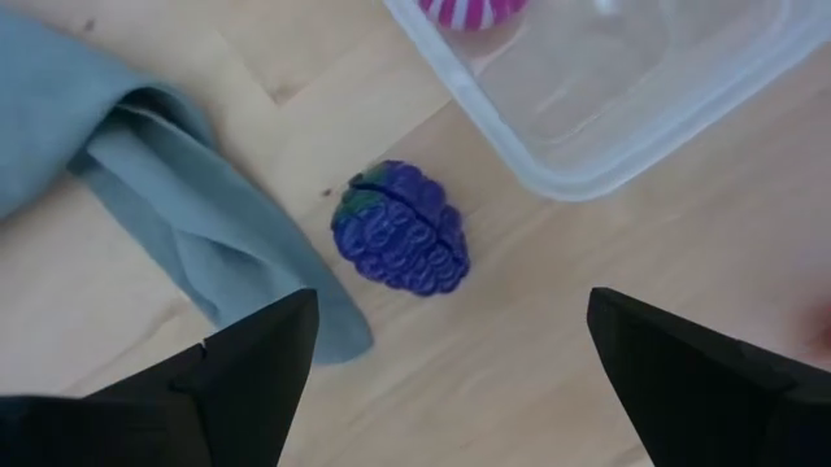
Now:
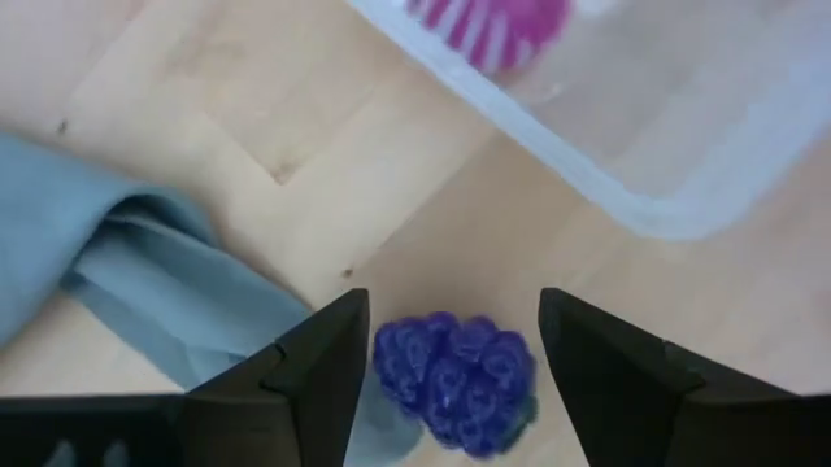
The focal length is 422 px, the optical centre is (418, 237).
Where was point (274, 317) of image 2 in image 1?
[256, 218]
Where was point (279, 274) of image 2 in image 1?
[266, 185]
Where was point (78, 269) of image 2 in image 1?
[90, 149]
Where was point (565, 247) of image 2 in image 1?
[521, 196]
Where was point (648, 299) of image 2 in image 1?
[587, 253]
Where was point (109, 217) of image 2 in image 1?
[121, 105]
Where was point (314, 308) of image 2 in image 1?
[293, 220]
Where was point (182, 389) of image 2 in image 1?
[167, 277]
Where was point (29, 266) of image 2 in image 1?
[46, 139]
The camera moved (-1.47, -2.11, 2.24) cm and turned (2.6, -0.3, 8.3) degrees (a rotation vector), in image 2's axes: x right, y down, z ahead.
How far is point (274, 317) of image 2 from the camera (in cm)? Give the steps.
In image 1: (256, 218)
Lens distortion: small
Corrected for the turn = (256, 218) rotated by (-2.6, 0.3, -8.3) degrees = (259, 260)
Parallax in y = 260 - 317 = -57 px
Pixels from centre = 260 - 237 = 23 px
Depth = (focal length × move down - pixels from centre × move ahead) / parallax = (422 × (-2.11) - 23 × 2.24) / (-57) = (-890.42 - 51.52) / (-57) = -941.94 / (-57) = 16.5 cm
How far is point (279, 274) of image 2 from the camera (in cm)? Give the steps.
In image 1: (266, 185)
Lens distortion: small
Corrected for the turn = (266, 185) rotated by (-2.6, 0.3, -8.3) degrees = (264, 227)
Parallax in y = 227 - 274 = -47 px
Pixels from centre = 227 - 237 = -10 px
Depth = (focal length × move down - pixels from centre × move ahead) / parallax = (422 × (-2.11) - (-10) × 2.24) / (-47) = (-890.42 - (-22.4)) / (-47) = -868.02 / (-47) = 18.5 cm
